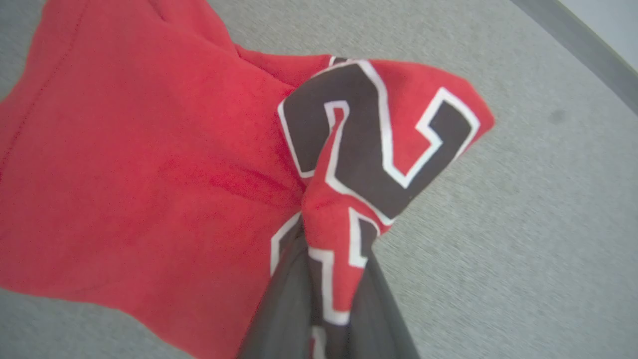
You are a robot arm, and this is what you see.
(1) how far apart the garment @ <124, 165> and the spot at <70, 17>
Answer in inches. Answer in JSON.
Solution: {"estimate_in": 3.5}
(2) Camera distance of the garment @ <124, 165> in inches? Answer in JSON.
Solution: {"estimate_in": 5.0}
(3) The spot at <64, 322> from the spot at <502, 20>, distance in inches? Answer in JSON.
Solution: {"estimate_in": 14.4}
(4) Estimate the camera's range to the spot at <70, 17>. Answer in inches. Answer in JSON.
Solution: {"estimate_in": 4.9}
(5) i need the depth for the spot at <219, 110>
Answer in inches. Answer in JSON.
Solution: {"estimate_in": 5.2}
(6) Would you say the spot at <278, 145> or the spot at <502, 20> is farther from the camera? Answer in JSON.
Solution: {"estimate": "spot at <502, 20>"}
